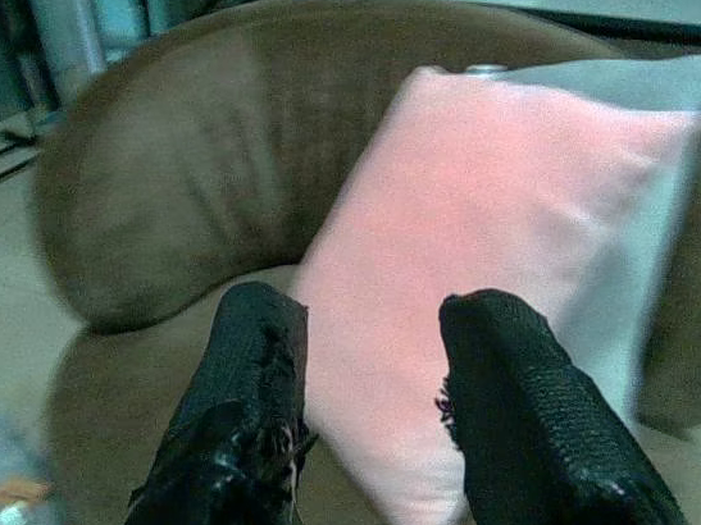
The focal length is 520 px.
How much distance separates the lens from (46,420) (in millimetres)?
594

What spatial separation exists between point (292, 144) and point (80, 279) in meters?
0.327

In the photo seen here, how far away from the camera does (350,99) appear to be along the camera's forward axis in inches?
28.39

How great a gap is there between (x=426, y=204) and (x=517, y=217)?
78 mm

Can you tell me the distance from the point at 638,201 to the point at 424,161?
0.546 feet

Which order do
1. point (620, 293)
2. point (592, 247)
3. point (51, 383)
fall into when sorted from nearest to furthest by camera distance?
point (592, 247)
point (620, 293)
point (51, 383)

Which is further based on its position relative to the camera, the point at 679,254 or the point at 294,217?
the point at 294,217

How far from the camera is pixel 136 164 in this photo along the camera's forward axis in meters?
0.617

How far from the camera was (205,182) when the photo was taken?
690 millimetres

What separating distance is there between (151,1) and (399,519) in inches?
40.97

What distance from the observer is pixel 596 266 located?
393mm

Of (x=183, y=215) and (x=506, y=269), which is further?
(x=183, y=215)

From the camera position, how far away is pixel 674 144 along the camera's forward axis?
363 mm

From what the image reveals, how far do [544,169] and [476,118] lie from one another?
0.080 metres

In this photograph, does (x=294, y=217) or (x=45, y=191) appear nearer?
(x=45, y=191)

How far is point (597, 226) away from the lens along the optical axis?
37.8 cm

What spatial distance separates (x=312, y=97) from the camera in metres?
0.719

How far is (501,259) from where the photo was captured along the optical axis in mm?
396

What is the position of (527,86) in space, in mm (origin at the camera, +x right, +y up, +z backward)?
(144, 144, -430)

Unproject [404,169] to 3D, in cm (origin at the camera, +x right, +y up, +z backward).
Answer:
(4.8, 8.3, -46.8)

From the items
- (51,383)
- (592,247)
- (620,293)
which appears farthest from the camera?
(51,383)

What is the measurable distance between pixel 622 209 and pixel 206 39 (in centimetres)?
56.3

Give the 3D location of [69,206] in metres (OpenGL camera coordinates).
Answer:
(-0.316, 0.063, -0.577)
